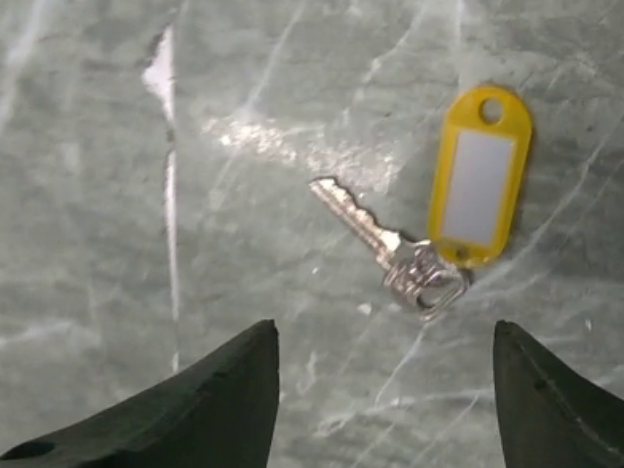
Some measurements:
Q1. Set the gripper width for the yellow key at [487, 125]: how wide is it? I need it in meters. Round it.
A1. 0.02

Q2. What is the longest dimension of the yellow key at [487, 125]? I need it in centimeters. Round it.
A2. 5

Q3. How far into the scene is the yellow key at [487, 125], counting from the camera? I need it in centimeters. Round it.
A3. 16

